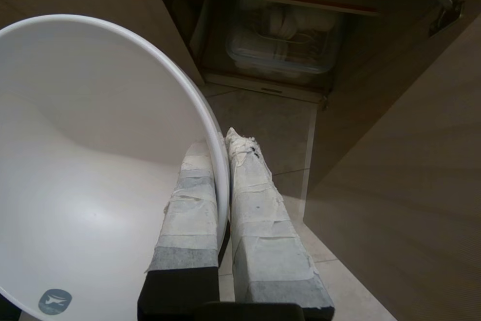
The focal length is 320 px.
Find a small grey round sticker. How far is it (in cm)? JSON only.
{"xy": [54, 303], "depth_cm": 13.8}
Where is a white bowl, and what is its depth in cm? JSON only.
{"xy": [75, 113], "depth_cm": 15.9}
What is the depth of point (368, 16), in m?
0.670
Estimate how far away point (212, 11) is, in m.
1.029
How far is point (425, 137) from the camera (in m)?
0.393
